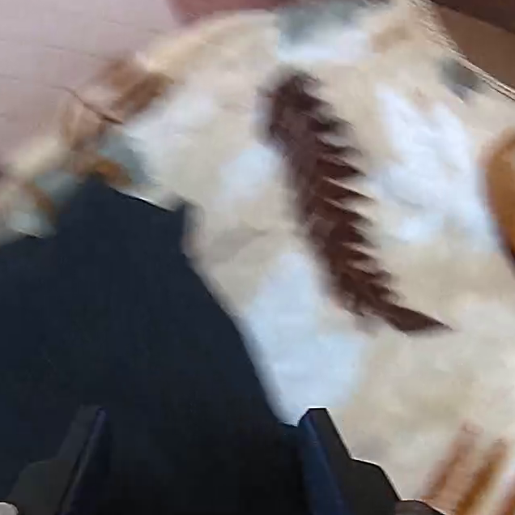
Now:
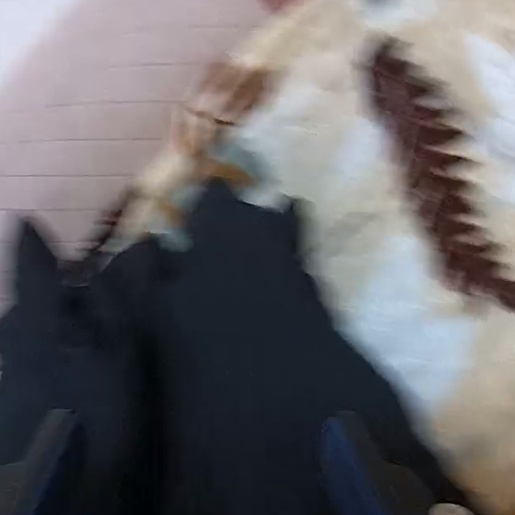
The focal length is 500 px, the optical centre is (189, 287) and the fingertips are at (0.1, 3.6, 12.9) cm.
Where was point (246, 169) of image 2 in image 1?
[127, 168]
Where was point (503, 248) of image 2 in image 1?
[393, 277]
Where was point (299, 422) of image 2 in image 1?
[215, 417]
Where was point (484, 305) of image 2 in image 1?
[374, 325]
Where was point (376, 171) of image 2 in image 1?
[268, 191]
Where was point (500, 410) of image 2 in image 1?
[393, 415]
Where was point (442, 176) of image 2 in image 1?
[337, 206]
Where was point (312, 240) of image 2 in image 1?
[200, 245]
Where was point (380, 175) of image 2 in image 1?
[271, 195]
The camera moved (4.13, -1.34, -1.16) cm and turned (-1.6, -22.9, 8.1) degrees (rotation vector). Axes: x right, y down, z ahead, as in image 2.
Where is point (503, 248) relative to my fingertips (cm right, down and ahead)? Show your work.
Match in image 1: (393, 277)
Lens distortion: too large to triangulate
Depth ≈ 17.6 cm
Right of the camera ≈ 12.9 cm
Down from the camera ≈ -1.6 cm
Offset = (right, down, depth) - fingertips = (12.9, -1.6, 17.6) - (0.1, 3.6, 12.9) = (12.8, -5.2, 4.7) cm
Between the fingers? no
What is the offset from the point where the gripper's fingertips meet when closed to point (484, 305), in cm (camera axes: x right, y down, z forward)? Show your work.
Match in image 1: (374, 325)
Lens distortion: too large to triangulate
Depth ≈ 17.4 cm
Right of the camera ≈ 11.8 cm
Down from the camera ≈ 0.7 cm
Offset = (right, down, depth) - fingertips = (11.8, 0.7, 17.4) - (0.1, 3.6, 12.9) = (11.7, -2.9, 4.5) cm
Between the fingers? no
